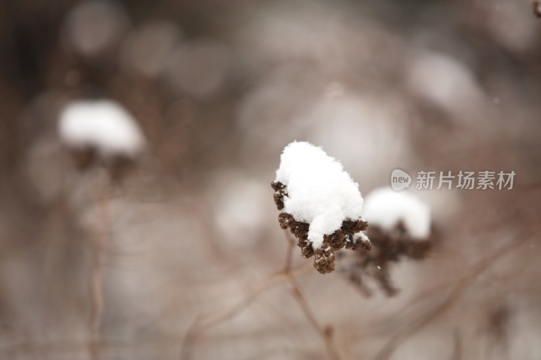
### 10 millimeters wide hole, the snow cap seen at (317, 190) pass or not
no

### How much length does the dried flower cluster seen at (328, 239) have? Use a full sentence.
Taking its longest dimension, the dried flower cluster seen at (328, 239) measures about 41 millimeters.

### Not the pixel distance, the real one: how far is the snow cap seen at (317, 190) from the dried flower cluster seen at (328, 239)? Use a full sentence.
As the crow flies, the snow cap seen at (317, 190) to the dried flower cluster seen at (328, 239) is 20 millimeters.

